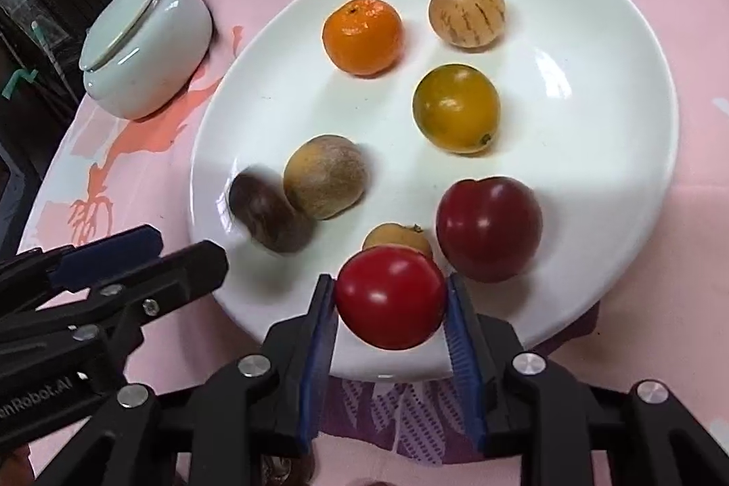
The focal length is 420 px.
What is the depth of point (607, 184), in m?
0.16
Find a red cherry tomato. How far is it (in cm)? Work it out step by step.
Pixel: (388, 290)
Opposite edges: (335, 297), (445, 297)
Size in the image = 445 - 335 = 110 px
True size ≈ 3.0 cm
Depth = focal length × true size / size in the image = 420 × 3.0 / 110 = 11.5 cm
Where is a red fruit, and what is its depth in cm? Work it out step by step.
Pixel: (486, 220)
Opposite edges: (437, 234), (542, 225)
Size in the image = √((542 - 437)² + (234 - 225)²) = 105 px
True size ≈ 3.8 cm
Depth = focal length × true size / size in the image = 420 × 3.8 / 105 = 15.2 cm
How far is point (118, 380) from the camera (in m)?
0.08
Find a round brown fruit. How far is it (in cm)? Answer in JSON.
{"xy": [467, 9], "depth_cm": 19.5}
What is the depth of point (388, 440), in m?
0.15
